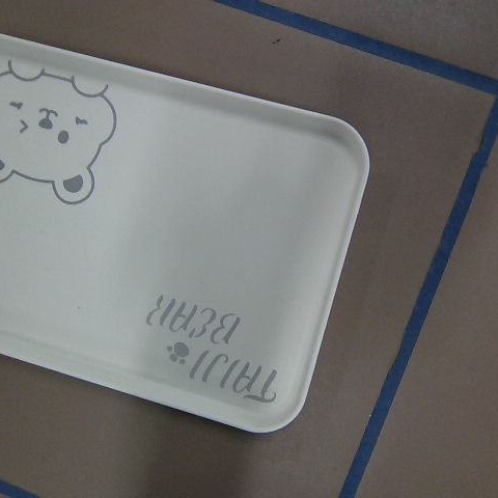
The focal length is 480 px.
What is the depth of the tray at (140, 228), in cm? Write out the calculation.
True size ≈ 22.4 cm
Opposite edges: (90, 381), (170, 77)
Size in the image = √((170 - 90)² + (381 - 77)²) = 314 px
Depth = focal length · true size / size in the image = 480 · 22.4 / 314 = 34.2 cm
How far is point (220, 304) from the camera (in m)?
0.34
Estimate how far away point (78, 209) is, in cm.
34.9
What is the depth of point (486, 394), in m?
0.33
